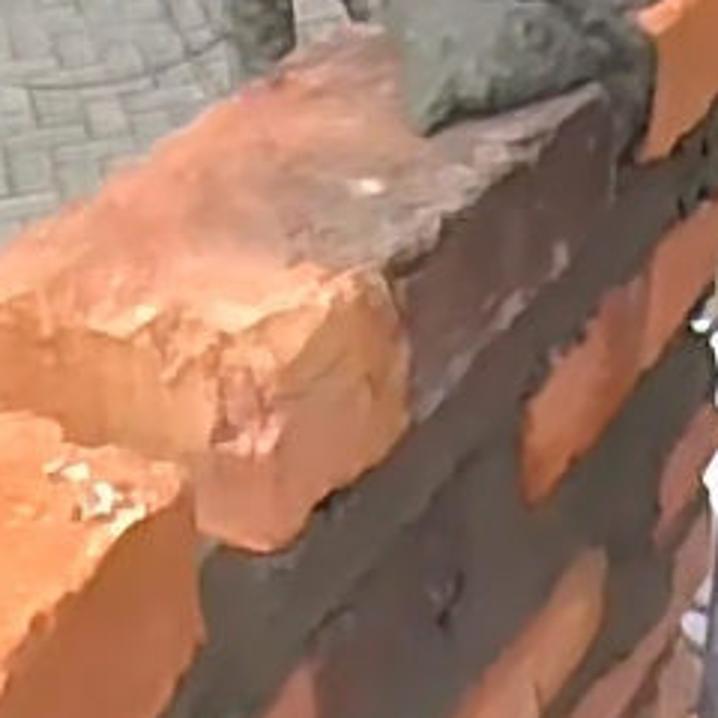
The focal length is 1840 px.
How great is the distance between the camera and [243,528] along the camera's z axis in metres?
0.348

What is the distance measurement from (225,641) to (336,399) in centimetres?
5.0

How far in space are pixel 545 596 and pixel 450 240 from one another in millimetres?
148

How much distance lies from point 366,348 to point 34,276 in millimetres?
67

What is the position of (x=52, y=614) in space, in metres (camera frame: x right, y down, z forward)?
(-0.047, 0.039, 0.280)

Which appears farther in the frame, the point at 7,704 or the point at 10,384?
the point at 10,384

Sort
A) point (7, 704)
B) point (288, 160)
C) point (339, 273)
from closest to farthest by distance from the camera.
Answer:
point (7, 704) < point (339, 273) < point (288, 160)

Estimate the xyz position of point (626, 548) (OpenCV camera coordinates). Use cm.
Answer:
(7.8, 5.5, 54.1)

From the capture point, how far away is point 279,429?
0.336 m

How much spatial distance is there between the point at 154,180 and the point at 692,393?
0.228 meters

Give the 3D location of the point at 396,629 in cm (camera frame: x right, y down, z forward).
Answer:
(0.8, 6.0, 41.1)

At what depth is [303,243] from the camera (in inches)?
14.42

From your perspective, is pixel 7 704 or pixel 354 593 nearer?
pixel 7 704

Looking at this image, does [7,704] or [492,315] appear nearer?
[7,704]

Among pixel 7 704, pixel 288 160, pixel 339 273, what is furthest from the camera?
pixel 288 160

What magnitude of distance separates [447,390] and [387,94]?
80 millimetres

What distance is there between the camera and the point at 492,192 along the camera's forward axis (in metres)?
0.389

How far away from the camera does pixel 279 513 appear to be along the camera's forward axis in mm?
345

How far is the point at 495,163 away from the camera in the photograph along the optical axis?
395 mm

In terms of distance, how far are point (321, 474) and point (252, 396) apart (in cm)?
2.7

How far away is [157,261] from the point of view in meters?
0.362

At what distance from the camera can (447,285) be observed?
0.380 m

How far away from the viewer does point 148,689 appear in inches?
12.44
